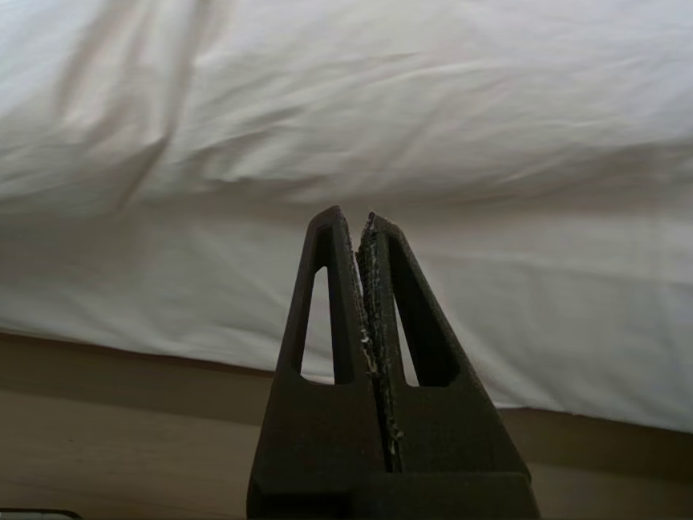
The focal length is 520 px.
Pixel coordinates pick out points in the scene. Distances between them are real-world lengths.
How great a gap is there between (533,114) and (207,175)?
6.75 inches

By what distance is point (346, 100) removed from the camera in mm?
245

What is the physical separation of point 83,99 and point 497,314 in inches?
11.90

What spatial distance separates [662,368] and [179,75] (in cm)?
38.0

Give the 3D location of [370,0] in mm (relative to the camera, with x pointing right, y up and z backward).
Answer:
(11, 117, -233)

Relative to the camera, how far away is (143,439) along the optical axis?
0.742m

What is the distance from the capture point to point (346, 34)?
236mm

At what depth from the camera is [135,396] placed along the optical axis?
0.762 metres

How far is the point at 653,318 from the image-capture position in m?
0.364

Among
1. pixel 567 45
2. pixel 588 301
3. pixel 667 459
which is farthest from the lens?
pixel 667 459

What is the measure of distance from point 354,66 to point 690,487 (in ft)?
2.303

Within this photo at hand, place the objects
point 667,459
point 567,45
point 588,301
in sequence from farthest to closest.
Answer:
point 667,459, point 588,301, point 567,45

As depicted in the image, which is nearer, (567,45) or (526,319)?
(567,45)

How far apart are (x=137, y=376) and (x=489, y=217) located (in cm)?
63.2

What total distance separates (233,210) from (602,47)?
232mm

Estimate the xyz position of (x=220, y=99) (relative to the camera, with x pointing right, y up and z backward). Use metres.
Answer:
(-0.063, 0.079, -0.252)

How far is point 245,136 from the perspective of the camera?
260 millimetres

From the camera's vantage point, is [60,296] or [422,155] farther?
[60,296]

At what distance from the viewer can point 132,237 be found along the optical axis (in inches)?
14.98

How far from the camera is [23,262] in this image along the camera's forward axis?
41.2 cm

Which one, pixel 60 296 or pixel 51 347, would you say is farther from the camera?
pixel 51 347

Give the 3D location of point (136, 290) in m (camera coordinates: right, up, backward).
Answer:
(-0.174, -0.025, -0.422)

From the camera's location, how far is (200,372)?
0.769 metres
